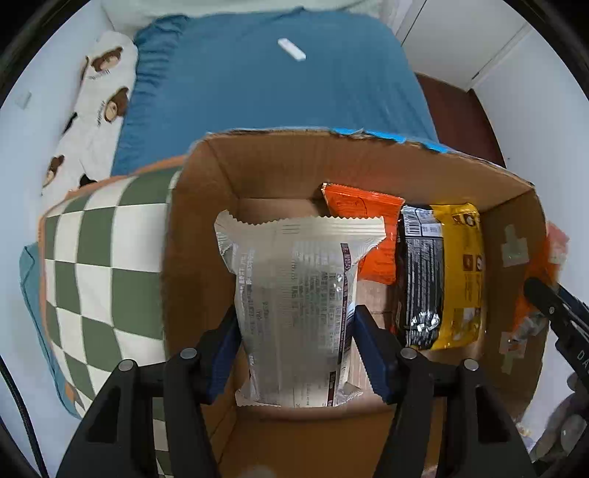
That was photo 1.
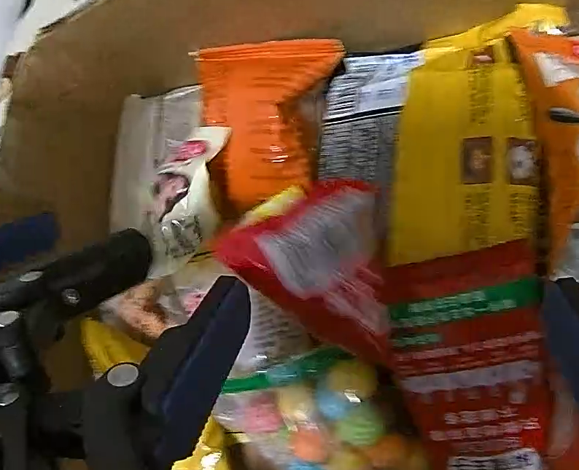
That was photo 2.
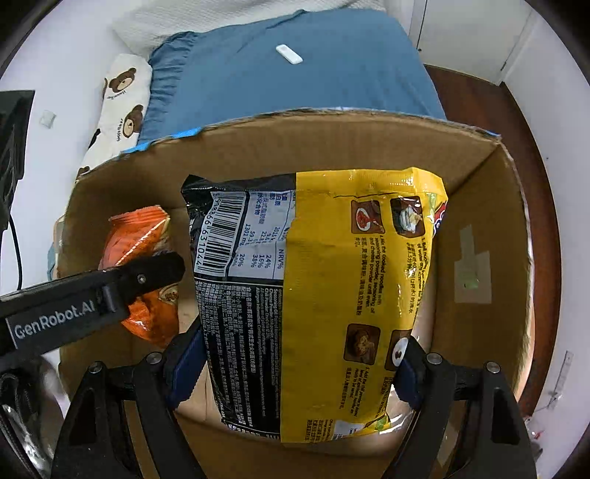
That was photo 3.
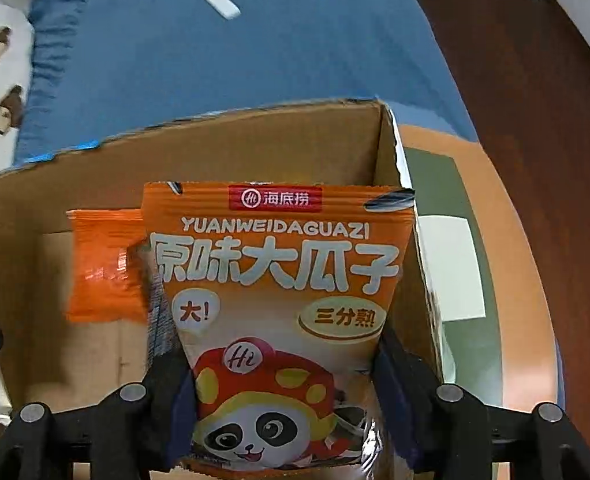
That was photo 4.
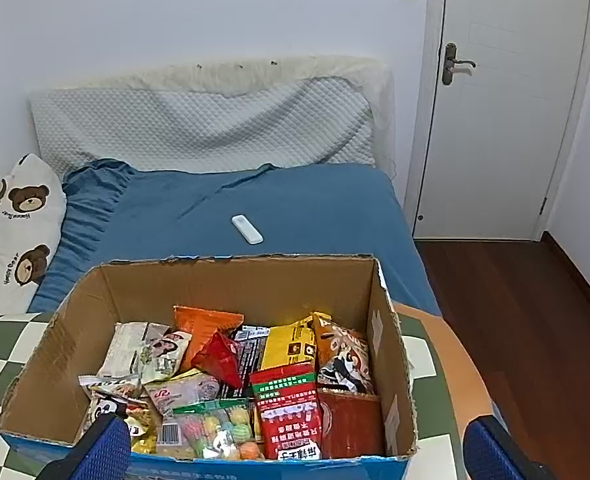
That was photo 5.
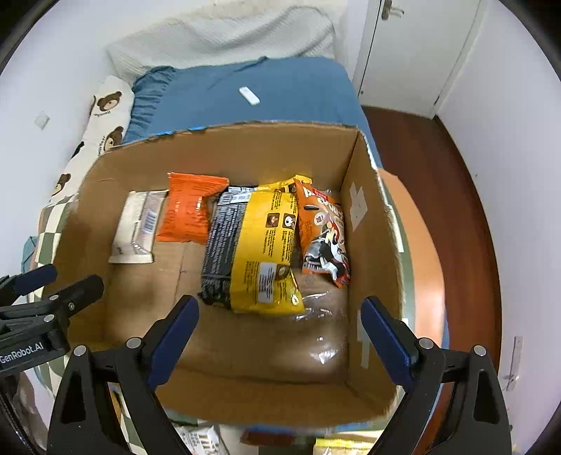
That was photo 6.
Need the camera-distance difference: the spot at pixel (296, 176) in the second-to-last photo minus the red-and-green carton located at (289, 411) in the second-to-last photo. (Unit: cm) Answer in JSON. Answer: {"value_cm": 125}
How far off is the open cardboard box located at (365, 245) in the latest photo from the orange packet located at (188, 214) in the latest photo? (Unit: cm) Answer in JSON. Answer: {"value_cm": 19}
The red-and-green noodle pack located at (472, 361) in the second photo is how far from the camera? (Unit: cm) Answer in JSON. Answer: {"value_cm": 14}
